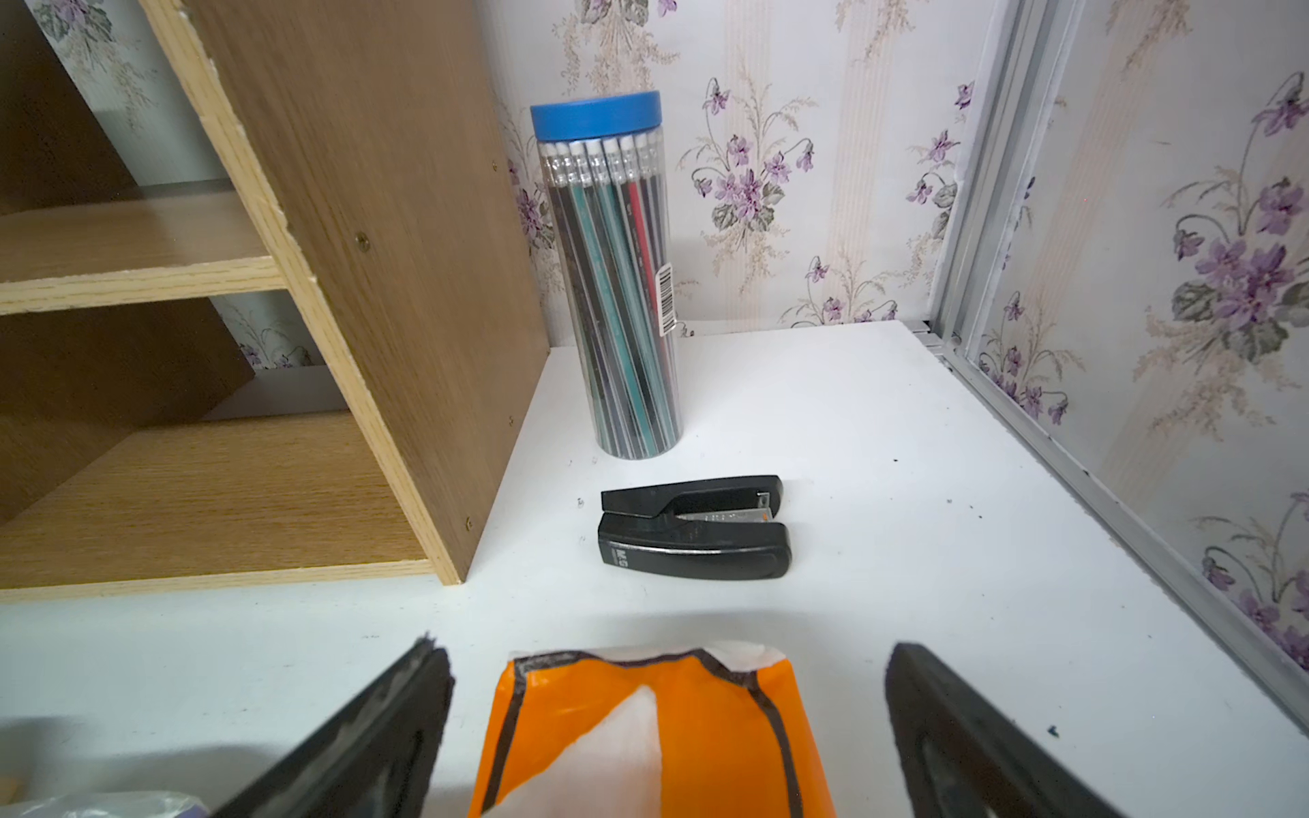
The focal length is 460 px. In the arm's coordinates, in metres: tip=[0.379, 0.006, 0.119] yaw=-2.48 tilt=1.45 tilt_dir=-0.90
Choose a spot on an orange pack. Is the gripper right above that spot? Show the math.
Orange pack: at (643, 734)
Where the gripper would land: (670, 757)
Gap right in the image ≈ -0.007 m
Gap up in the image ≈ 0.003 m
Image right, in the arm's axes = (cos(yaw), sin(yaw)) = (cos(-2.48), sin(-2.48)) = (-0.789, -0.614)
Image up, in the arm's axes = (-sin(yaw), cos(yaw)) = (0.614, -0.789)
Move = gap right · image right + gap up · image up = -0.007 · (-0.789, -0.614) + 0.003 · (0.614, -0.789) = (0.007, 0.002) m
Goal = tip + move = (0.379, 0.006) + (0.007, 0.002) = (0.386, 0.008) m
Length of the move = √(0.007² + 0.002²) = 0.007 m
Lined up (within 0.02 m)? 0.007 < 0.02, so yes
